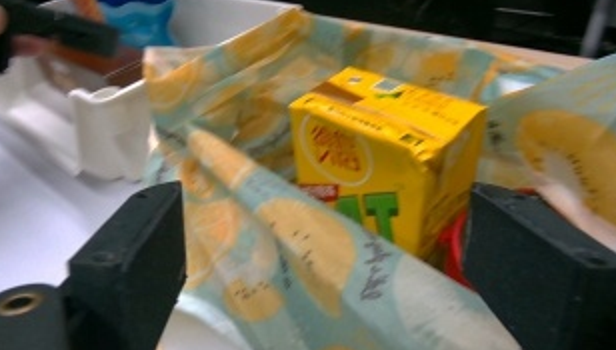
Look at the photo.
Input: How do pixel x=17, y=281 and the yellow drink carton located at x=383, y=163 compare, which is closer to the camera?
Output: yellow drink carton located at x=383, y=163
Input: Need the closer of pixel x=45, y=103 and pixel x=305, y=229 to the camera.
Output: pixel x=305, y=229
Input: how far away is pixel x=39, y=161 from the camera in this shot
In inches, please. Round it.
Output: 14
